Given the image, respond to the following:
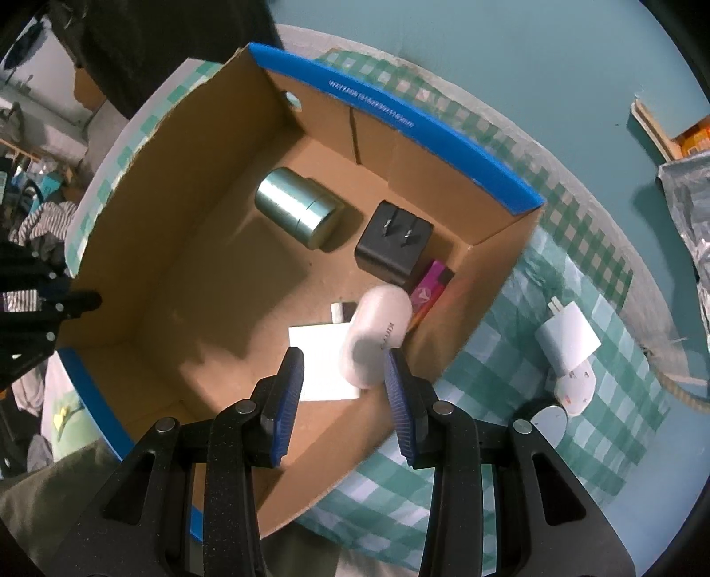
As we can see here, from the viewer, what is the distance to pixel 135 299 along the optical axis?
21.5 cm

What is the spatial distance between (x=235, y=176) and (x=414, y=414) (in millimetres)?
257

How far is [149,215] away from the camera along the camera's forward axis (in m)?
0.179

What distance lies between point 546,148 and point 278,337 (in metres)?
0.729

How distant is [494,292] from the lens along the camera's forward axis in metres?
0.113

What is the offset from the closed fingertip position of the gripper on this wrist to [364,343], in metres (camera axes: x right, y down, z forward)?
(0.012, -0.002, 0.037)

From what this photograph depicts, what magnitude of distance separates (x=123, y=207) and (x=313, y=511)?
0.326m

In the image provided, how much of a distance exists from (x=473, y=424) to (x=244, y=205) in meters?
0.247

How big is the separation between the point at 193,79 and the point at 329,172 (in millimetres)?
293

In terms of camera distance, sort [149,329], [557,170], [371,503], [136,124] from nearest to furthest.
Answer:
[371,503]
[149,329]
[136,124]
[557,170]

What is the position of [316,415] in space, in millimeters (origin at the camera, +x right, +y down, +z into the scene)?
(-24, 112, 220)

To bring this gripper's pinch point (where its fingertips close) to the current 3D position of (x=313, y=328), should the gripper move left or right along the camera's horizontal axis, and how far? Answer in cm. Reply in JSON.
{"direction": "left", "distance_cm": 2.3}

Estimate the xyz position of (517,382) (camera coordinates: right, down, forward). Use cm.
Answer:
(16.1, 8.8, 20.5)

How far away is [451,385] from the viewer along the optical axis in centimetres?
21.2

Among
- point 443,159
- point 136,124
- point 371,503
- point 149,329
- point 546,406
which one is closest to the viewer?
point 443,159

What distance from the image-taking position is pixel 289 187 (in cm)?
19.3

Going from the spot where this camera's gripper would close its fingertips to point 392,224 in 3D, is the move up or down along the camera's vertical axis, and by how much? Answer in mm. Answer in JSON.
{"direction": "up", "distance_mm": 74}

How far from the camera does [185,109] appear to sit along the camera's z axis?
5.54 inches

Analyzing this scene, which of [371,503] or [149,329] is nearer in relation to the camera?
[371,503]

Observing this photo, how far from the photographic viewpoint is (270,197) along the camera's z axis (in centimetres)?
19.5

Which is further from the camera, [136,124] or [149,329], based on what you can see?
[136,124]

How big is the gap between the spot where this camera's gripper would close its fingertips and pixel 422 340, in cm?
6.3

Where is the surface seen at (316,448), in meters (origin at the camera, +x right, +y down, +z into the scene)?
(-0.022, 0.130, 0.192)

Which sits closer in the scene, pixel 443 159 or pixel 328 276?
pixel 443 159

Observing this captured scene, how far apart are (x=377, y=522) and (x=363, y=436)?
17.9 cm

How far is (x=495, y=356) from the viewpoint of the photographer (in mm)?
210

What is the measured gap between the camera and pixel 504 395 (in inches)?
8.09
